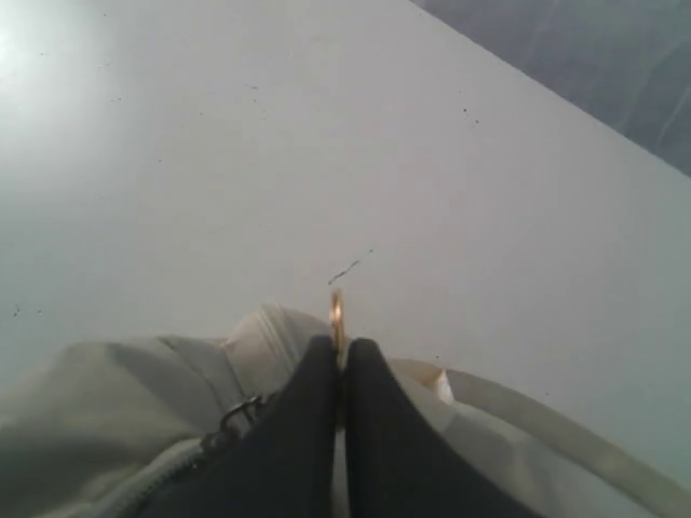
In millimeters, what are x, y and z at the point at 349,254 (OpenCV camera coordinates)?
(4, 13, 389)

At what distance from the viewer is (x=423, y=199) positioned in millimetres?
416

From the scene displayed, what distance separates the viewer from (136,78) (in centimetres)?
51.2

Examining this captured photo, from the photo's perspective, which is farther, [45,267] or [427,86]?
[427,86]

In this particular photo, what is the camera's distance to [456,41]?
529 millimetres

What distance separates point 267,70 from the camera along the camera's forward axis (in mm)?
513

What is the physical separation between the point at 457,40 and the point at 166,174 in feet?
1.010

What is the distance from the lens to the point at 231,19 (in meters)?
0.563

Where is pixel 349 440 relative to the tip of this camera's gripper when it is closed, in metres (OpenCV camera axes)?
(0.001, 0.005, -0.024)

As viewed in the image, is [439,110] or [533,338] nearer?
[533,338]

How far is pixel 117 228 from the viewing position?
16.18 inches

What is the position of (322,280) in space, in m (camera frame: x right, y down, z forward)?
(-0.015, 0.031, 0.378)

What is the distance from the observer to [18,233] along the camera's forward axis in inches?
16.18

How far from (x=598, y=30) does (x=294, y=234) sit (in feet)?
1.127

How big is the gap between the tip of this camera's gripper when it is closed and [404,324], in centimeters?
24.0

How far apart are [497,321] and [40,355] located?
30.2 centimetres

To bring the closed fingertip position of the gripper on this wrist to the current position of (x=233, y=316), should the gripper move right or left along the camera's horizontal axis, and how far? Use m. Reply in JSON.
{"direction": "left", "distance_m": 0.075}

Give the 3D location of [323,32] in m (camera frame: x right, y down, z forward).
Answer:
(-0.021, -0.207, 0.545)

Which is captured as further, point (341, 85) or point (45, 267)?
point (341, 85)

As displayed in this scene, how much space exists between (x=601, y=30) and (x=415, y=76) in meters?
0.174

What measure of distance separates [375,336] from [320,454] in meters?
0.281

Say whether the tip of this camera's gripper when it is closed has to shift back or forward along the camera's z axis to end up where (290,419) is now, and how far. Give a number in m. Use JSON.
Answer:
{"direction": "back", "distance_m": 0.038}

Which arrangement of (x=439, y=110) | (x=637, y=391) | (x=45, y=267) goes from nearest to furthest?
(x=637, y=391), (x=45, y=267), (x=439, y=110)

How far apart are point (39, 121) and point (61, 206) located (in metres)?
0.110

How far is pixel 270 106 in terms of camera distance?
0.484 m

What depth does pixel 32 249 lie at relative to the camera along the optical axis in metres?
0.402

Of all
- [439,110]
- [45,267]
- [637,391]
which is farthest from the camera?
[439,110]
